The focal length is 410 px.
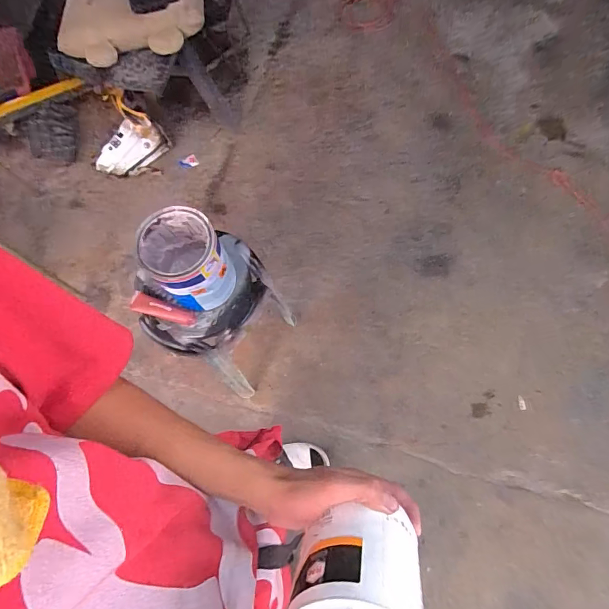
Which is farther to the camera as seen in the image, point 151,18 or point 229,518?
point 151,18

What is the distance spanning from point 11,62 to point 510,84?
2.09 metres

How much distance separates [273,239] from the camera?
1.52 metres

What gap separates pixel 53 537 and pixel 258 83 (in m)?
1.90

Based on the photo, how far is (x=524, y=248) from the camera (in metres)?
1.43

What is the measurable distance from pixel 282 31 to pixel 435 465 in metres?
1.85

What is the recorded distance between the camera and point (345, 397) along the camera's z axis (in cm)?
131.1

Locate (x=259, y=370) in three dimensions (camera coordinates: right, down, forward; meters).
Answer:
(-0.145, 0.219, 1.345)

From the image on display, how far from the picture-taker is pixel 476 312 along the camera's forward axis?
1382mm

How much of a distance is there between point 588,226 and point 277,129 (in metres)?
1.23

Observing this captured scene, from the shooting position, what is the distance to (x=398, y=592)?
0.917 ft

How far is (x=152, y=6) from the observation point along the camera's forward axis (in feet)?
3.89

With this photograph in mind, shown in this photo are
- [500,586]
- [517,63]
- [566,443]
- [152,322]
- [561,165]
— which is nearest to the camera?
[152,322]

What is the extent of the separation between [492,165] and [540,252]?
1.325 ft

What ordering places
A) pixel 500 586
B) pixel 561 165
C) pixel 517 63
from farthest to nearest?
pixel 517 63, pixel 561 165, pixel 500 586

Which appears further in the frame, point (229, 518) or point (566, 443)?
point (566, 443)

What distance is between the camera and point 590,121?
1.66 m

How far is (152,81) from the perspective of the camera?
1268 millimetres

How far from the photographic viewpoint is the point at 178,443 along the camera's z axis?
14.18 inches

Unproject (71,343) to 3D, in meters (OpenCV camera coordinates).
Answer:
(-0.172, 0.030, 0.309)

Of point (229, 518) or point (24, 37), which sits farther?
point (24, 37)

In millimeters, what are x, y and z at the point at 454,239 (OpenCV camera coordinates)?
(550, -232, 1493)

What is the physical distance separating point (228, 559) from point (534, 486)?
116.3 centimetres
